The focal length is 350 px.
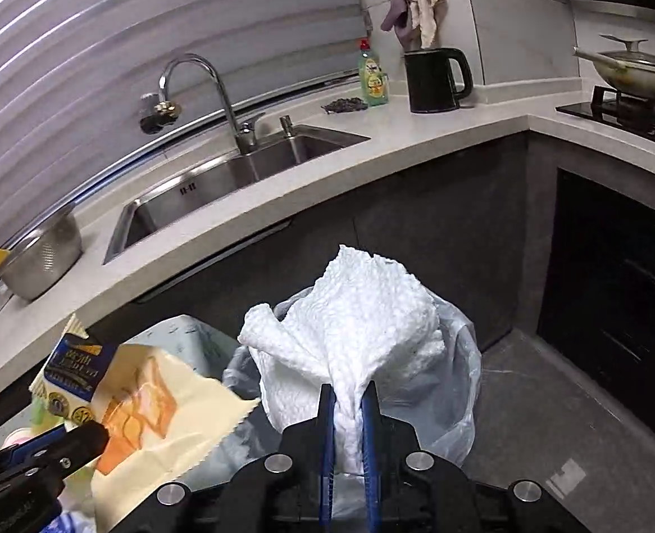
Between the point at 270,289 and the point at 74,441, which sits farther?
the point at 270,289

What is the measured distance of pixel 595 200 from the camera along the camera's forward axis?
609 mm

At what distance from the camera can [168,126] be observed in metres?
0.935

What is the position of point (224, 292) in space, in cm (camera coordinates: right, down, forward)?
(-17.4, 4.1, 57.3)

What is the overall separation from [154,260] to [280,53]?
2.772 ft

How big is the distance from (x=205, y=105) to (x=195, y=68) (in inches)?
5.12

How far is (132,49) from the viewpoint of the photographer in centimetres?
76.6

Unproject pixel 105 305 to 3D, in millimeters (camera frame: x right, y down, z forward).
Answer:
(-352, 50, 468)

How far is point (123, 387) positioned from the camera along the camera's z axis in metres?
0.151

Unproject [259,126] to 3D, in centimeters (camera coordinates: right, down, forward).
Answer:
(-20.5, -42.5, 97.8)

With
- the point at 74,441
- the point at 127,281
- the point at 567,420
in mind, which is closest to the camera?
the point at 74,441

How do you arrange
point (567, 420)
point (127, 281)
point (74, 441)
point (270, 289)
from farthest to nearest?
1. point (567, 420)
2. point (270, 289)
3. point (127, 281)
4. point (74, 441)

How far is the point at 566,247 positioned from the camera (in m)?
0.756

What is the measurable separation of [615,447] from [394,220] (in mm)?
936

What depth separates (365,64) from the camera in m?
0.919

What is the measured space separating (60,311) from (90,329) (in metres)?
0.068

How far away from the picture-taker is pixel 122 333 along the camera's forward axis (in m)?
0.506

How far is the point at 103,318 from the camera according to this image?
481mm

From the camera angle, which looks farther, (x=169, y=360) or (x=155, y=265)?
(x=155, y=265)

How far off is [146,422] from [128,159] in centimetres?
101.5

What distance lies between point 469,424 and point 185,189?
3.026 feet

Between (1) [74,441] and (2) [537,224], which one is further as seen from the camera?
(2) [537,224]

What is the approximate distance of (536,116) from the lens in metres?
0.646
